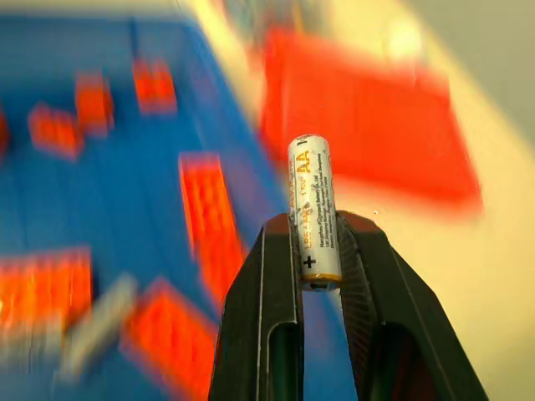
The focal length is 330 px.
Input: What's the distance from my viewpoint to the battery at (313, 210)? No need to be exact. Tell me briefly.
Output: I'd estimate 9 cm.
